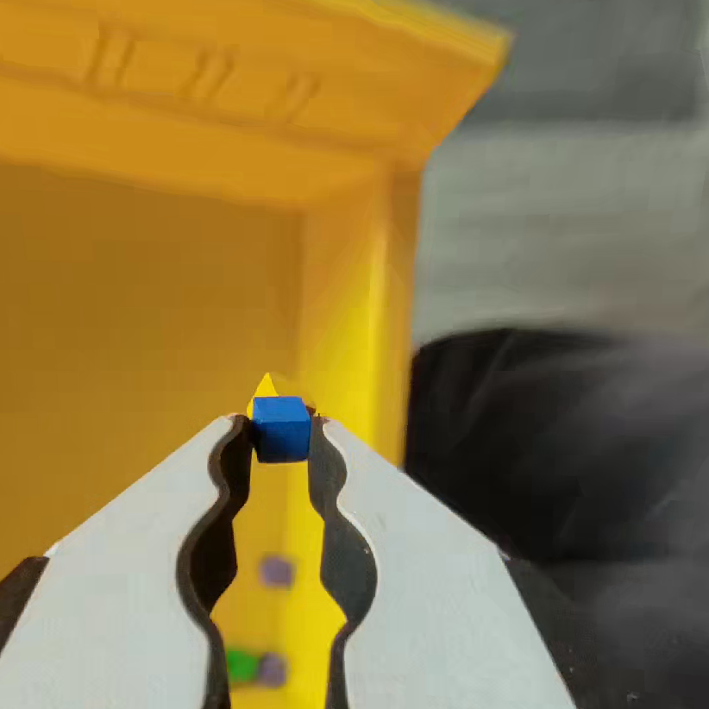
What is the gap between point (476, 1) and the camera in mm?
1261

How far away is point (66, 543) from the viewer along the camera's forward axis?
0.299 feet

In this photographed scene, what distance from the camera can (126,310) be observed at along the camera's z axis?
239 millimetres

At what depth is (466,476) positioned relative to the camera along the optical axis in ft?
1.92

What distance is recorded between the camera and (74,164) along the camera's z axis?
23.2 cm

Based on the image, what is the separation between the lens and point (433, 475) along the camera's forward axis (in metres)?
0.63

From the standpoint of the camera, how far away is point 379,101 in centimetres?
20.6

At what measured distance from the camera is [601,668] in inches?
3.02

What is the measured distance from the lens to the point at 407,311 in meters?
0.24
